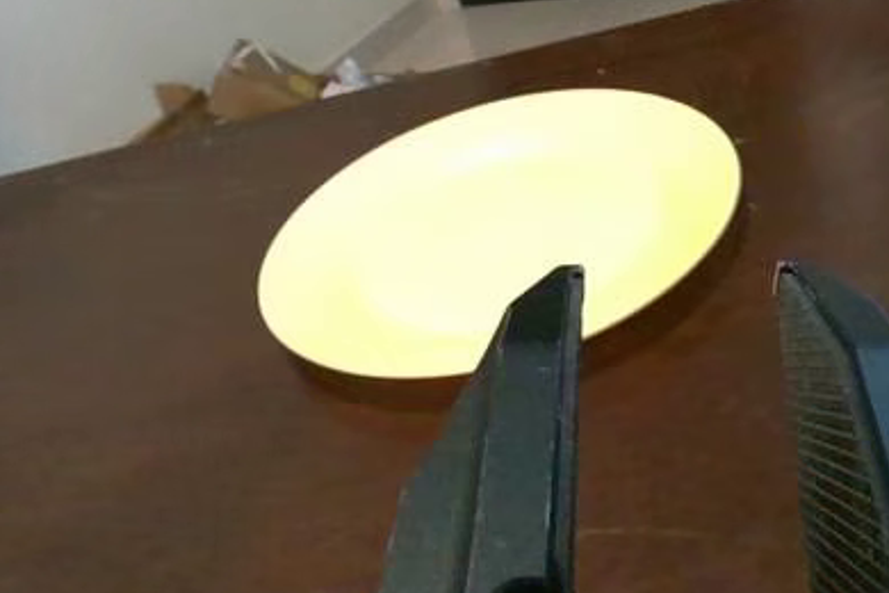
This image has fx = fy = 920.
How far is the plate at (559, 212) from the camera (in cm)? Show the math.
Physical size ≈ 21.2 cm
Edge pixels: (261, 304), (736, 158)
Apparent size = √((736 − 261)² + (304 − 158)²) = 497 px
Depth = focal length × physical size ÷ apparent size = 920 × 21.2 ÷ 497 = 39.2 cm
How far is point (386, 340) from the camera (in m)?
0.36
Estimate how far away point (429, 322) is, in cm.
37.3
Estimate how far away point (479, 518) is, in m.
0.07
